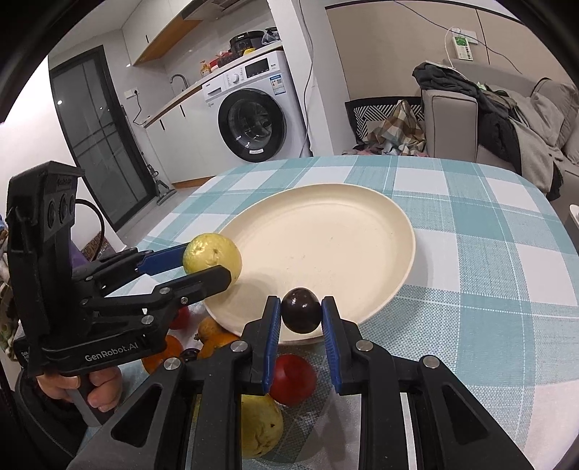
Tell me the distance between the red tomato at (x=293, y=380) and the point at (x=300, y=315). They're about 3.8 centimeters apart.
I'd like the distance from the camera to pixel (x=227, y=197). 38.0 centimeters or so.
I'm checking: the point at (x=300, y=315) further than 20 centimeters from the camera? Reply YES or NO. NO.
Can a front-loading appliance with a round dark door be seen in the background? Yes, it can.
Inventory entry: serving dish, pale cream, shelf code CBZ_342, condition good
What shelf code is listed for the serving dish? The listed shelf code is CBZ_342.
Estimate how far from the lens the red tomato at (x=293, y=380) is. Its depth is about 10.6 centimeters.
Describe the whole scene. A pale round dish sits on a table covered with a checked cloth, with several colorful round fruits or vegetables beside it. Black jaws hold a small dark round item in front of the dish, while another black hand-held gripper is at the left with a yellow round item at its tip. Behind the table are kitchen cabinets, a washing machine and a grey sofa.
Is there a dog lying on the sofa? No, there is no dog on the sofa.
